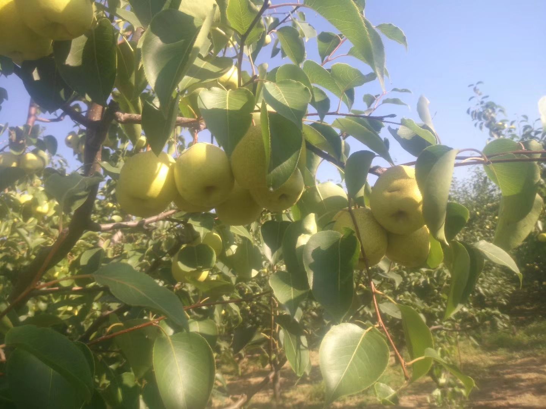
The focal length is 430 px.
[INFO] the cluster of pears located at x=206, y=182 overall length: 23.4 cm
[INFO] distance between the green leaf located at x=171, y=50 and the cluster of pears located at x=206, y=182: 16.2 cm
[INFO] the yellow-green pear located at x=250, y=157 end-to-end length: 8.7 cm
